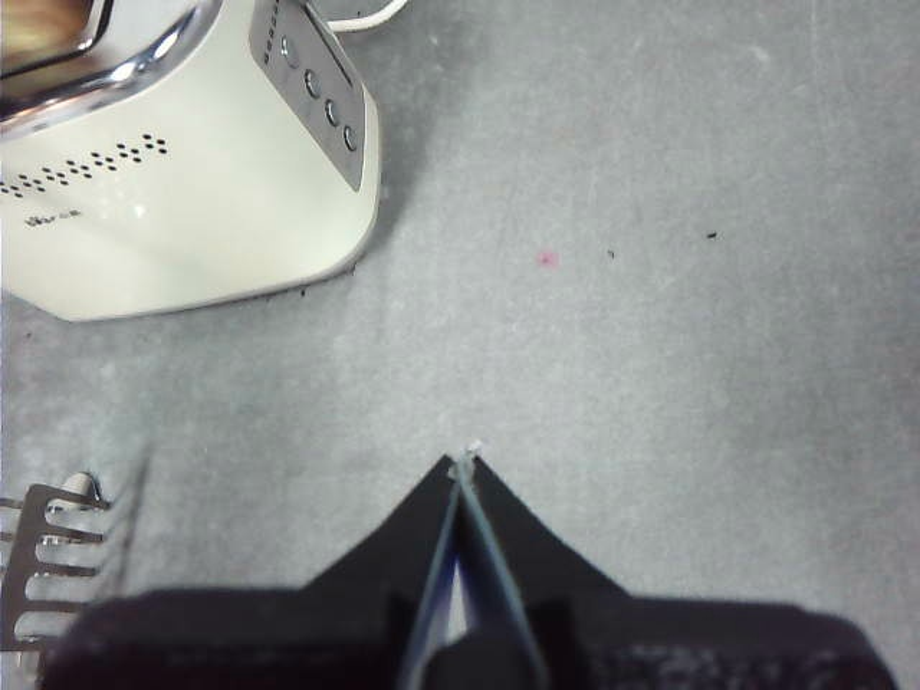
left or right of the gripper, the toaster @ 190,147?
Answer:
left
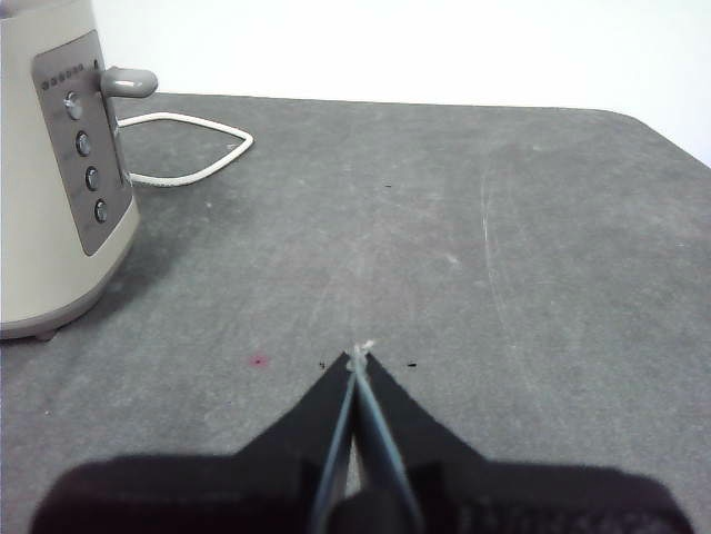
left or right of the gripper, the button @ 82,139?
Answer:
left
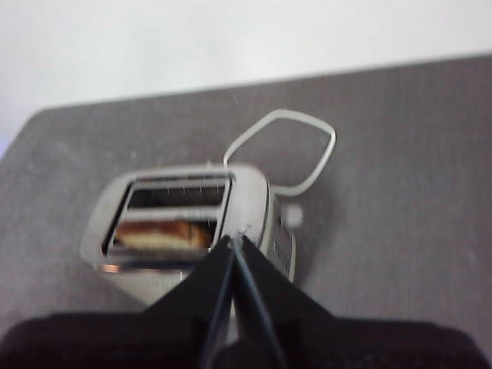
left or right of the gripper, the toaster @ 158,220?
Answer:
left
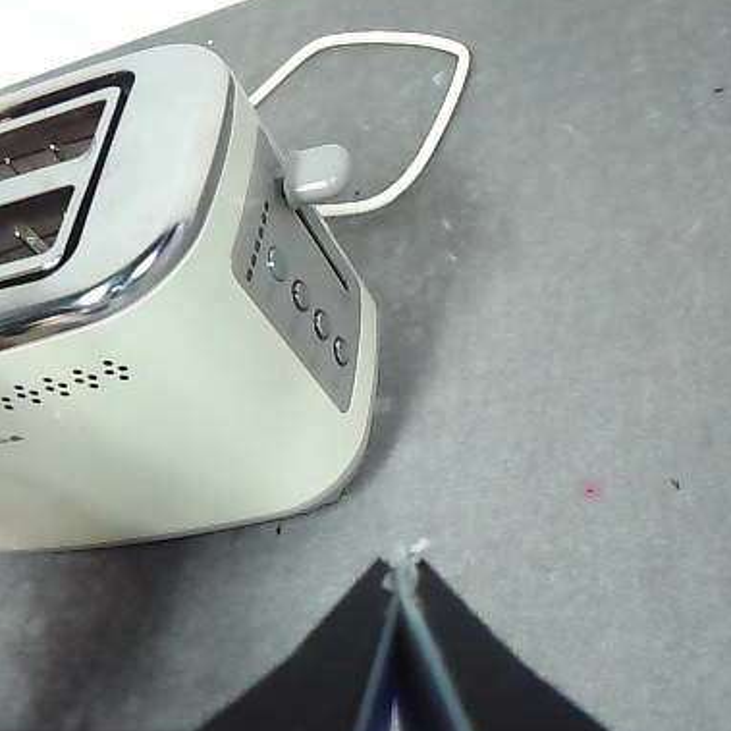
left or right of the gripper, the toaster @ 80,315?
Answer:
left
